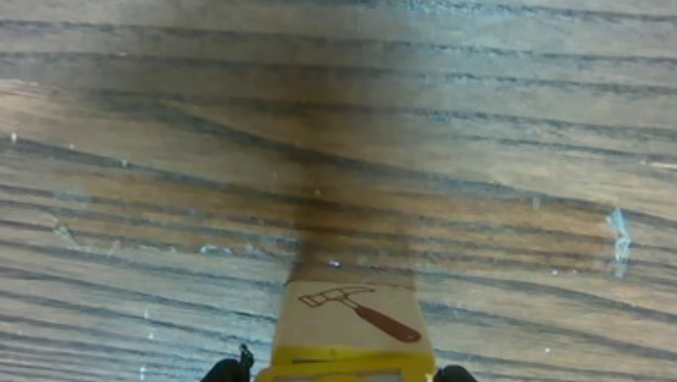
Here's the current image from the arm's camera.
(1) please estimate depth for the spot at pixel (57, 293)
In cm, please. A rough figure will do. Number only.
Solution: 13
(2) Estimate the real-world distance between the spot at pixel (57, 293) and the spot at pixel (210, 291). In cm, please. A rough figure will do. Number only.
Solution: 4
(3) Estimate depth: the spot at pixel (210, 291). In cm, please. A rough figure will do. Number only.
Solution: 13
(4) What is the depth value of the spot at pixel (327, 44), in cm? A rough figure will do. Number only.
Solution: 12
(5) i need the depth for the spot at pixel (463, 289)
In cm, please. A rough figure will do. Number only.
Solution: 13
